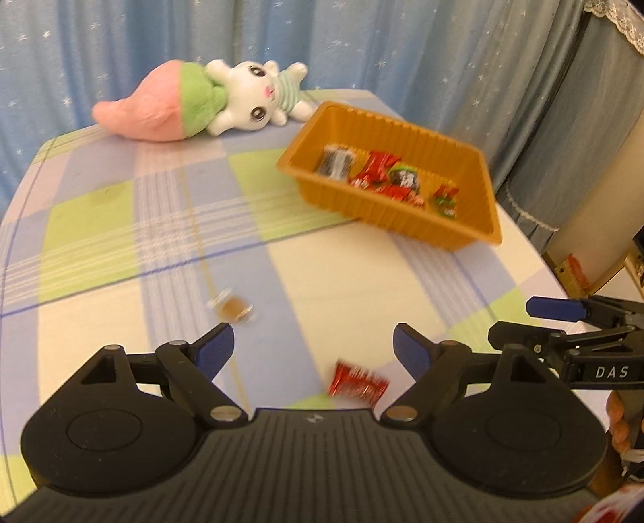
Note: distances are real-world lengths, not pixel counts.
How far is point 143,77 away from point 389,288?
694 mm

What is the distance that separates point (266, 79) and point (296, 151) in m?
0.193

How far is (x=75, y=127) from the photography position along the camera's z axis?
0.476 m

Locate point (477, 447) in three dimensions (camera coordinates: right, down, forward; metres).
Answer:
(0.033, 0.039, 0.044)

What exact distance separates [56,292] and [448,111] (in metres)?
1.068

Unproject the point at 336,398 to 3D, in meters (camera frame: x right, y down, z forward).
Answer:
(0.020, 0.127, 0.245)

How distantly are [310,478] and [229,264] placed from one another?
11.39 inches

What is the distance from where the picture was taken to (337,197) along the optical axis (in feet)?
1.134

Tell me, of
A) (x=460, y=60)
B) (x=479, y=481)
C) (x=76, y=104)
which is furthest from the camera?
(x=460, y=60)

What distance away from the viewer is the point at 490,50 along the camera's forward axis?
0.784m

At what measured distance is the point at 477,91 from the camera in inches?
37.21

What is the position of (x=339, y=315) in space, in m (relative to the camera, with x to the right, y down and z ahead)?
(0.025, 0.060, 0.297)

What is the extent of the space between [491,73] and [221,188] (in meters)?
1.141

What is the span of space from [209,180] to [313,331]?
253 mm

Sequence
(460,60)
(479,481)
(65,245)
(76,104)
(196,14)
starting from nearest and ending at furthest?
(479,481) → (65,245) → (196,14) → (76,104) → (460,60)

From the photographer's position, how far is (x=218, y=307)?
28.4 cm

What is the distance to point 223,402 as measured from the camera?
65 millimetres

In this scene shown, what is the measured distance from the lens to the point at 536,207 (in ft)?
3.481

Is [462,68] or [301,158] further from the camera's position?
[462,68]

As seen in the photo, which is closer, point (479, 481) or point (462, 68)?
point (479, 481)

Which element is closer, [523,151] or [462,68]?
[462,68]

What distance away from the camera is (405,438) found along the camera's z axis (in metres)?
0.051

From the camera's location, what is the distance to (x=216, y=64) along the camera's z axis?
15.25 inches
